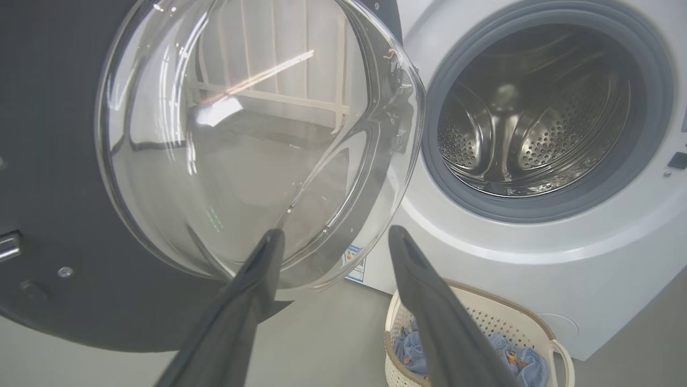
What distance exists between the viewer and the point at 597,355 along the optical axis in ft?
1.792

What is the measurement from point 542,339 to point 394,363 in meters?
0.284

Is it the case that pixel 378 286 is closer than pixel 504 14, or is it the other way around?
pixel 504 14

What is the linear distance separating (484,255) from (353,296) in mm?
316

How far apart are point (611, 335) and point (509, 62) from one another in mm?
579

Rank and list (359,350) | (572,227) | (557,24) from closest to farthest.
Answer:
(557,24) < (572,227) < (359,350)

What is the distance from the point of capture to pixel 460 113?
0.677 metres

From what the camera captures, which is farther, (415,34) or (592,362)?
(592,362)

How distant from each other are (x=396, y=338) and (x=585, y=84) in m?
0.675

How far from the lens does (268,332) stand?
553mm

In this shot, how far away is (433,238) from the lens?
520 mm

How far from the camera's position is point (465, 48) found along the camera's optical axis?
0.364 metres

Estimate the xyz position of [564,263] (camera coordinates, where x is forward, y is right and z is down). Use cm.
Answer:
(43.9, 37.9, 13.0)

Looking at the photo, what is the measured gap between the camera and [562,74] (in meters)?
0.565

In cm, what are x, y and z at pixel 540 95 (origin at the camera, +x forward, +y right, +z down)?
(60.6, 46.2, -21.3)

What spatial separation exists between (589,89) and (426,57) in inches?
18.08

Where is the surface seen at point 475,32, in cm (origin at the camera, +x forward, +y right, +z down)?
(35.1, 18.0, -20.9)

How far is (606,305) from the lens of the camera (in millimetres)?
444

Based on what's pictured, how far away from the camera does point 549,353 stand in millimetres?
434

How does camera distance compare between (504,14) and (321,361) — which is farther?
(321,361)

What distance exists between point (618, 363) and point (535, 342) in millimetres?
269

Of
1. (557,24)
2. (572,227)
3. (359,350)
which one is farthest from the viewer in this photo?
(359,350)

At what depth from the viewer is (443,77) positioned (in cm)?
39.2
